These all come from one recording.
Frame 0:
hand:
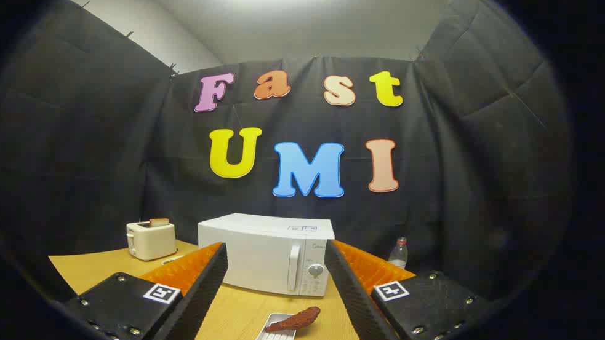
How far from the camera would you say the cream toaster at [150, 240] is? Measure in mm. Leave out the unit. 557
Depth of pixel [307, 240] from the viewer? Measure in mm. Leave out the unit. 473
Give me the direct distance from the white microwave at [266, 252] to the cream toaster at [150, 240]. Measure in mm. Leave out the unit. 478
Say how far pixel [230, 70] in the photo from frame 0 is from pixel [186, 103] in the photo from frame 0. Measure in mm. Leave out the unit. 401
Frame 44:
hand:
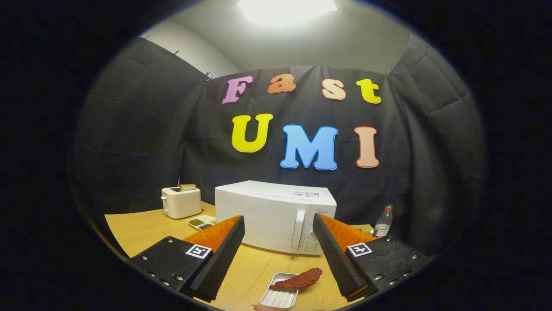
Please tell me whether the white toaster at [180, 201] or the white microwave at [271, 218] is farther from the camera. white toaster
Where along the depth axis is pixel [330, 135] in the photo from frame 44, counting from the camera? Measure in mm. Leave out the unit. 800
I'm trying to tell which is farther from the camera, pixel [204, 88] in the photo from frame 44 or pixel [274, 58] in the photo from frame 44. pixel [274, 58] in the photo from frame 44
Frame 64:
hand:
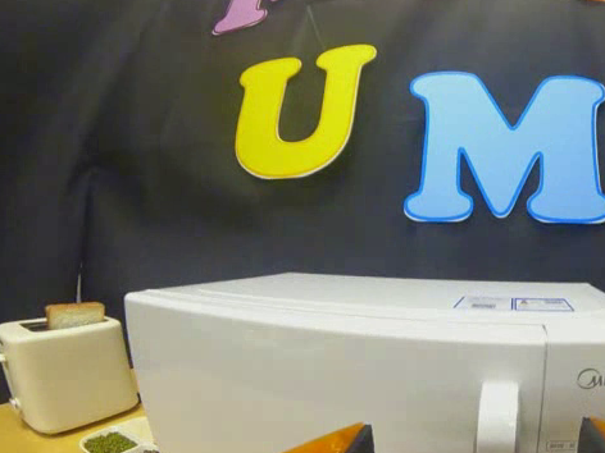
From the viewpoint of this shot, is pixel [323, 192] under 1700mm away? Yep
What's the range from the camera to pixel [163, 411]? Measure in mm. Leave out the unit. 304
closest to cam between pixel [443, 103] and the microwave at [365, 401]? microwave at [365, 401]
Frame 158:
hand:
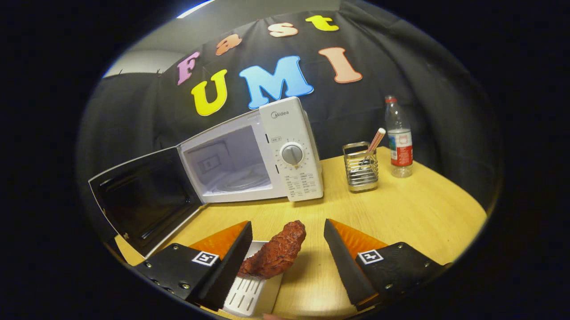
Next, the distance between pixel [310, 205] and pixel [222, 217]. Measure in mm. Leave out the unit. 215
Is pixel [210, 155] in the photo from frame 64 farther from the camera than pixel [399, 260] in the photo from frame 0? Yep
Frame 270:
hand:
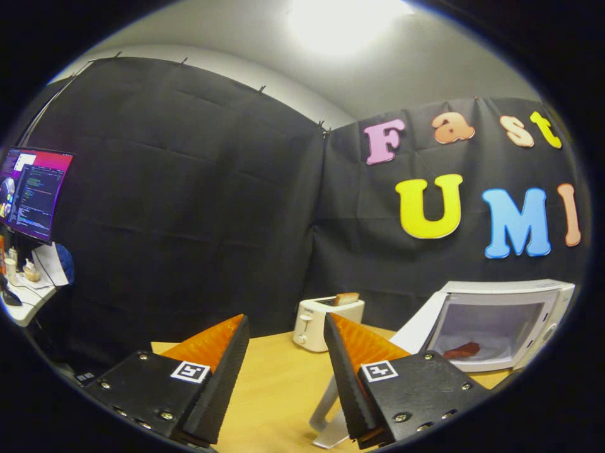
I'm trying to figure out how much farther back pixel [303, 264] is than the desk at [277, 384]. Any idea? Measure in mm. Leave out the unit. 750
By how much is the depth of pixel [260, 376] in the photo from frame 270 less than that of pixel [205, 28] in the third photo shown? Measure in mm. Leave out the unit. 702
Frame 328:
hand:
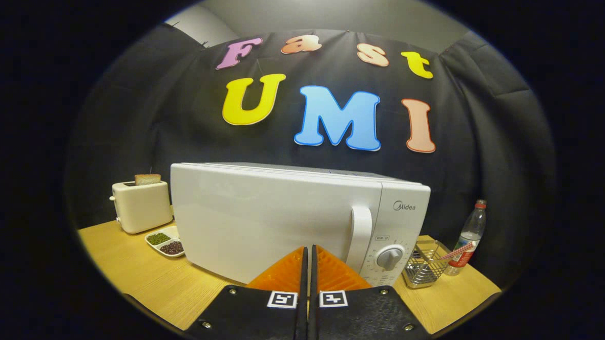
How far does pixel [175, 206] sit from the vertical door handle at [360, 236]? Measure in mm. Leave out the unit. 279
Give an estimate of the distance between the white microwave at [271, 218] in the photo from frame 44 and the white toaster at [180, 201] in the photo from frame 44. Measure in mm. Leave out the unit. 474
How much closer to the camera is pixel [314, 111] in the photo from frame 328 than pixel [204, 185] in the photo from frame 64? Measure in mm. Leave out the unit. 248
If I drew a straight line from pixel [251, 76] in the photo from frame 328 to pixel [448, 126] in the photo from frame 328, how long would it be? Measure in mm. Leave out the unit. 1003
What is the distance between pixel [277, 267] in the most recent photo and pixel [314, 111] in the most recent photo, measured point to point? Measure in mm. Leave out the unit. 642
